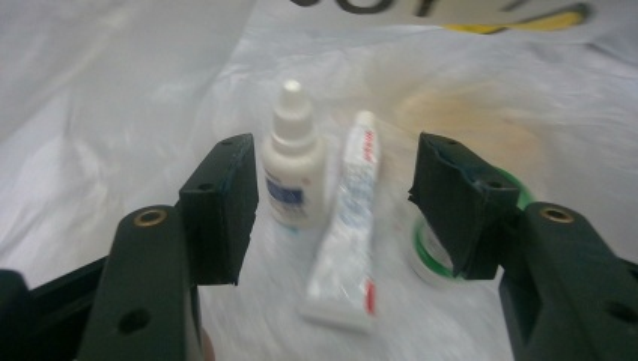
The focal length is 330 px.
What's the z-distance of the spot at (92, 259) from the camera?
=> From the lens, the spot at (92, 259) is about 16.5 cm away.
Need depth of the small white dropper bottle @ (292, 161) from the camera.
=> From where the picture was taken, the small white dropper bottle @ (292, 161) is about 13.8 cm away.
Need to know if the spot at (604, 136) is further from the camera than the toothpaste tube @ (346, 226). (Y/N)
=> Y
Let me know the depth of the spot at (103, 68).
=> In this image, the depth of the spot at (103, 68) is roughly 25.8 cm.
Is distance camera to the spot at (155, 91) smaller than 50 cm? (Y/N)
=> Y
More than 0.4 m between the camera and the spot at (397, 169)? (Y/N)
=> N
